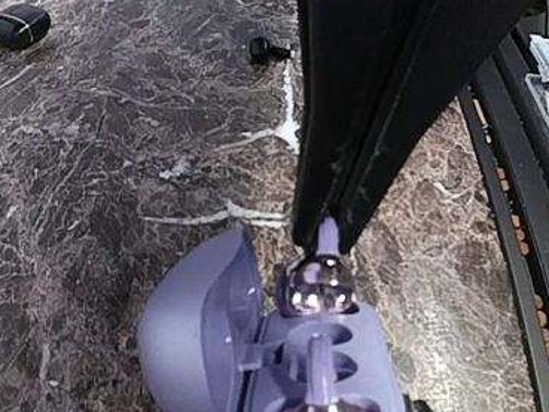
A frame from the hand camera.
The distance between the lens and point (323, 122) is 9.5cm.
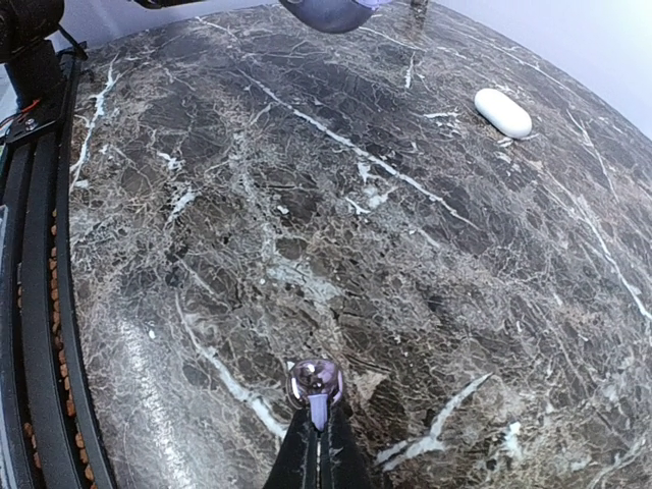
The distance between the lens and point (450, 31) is 47.7cm.
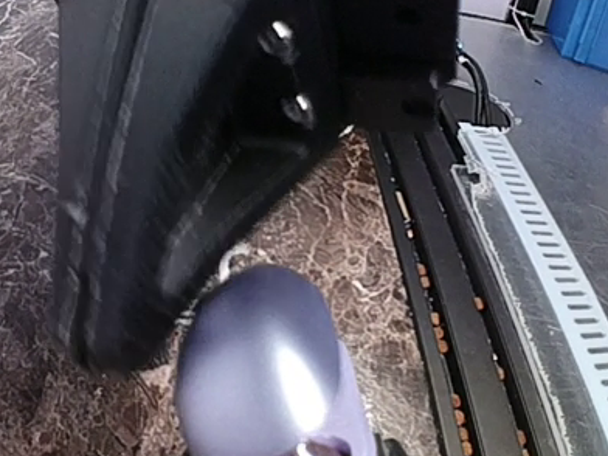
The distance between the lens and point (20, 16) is 51.3cm.
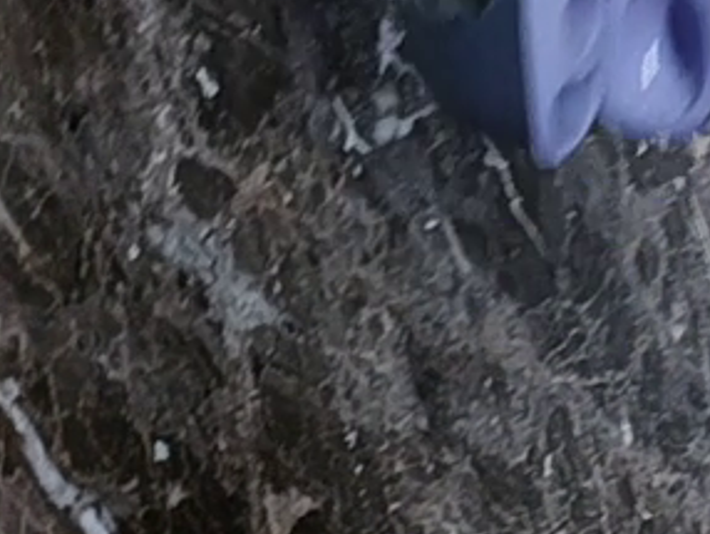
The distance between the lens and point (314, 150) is 23.8cm.
